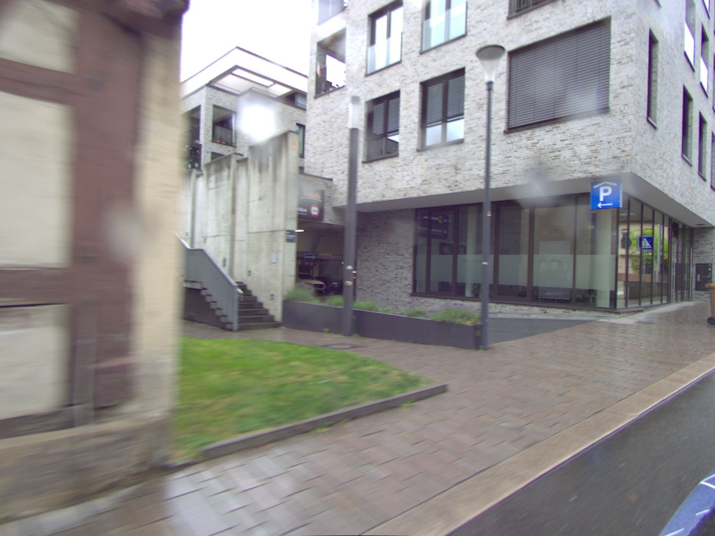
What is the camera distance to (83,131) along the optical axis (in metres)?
2.77

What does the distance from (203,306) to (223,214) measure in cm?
357

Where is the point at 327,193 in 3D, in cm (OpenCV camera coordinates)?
(-125, -299, 1841)

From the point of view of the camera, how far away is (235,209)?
14.8 m

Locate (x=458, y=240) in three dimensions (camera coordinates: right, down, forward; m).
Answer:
(4.65, -1.20, 20.47)

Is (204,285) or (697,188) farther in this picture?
(697,188)

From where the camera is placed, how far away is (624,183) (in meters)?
11.1

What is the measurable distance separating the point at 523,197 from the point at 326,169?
8171 millimetres

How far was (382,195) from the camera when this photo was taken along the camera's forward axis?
54.3ft

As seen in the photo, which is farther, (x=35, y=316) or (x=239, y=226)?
(x=239, y=226)

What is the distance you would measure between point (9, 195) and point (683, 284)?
882 inches

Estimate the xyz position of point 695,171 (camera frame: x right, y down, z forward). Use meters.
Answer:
(12.08, -3.32, 15.82)

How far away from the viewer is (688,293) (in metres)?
19.6

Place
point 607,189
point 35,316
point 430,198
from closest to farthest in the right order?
1. point 35,316
2. point 607,189
3. point 430,198

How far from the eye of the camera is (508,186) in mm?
13337

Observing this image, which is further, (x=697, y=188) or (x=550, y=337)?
(x=697, y=188)

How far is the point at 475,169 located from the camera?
1371cm

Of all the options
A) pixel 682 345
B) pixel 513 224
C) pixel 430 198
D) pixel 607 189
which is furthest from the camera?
pixel 513 224

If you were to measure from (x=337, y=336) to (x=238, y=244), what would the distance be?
6.54 metres

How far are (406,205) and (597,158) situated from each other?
8.00m

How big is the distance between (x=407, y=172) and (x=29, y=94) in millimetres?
13807

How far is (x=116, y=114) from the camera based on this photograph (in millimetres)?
2888

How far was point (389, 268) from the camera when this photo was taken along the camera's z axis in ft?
62.3
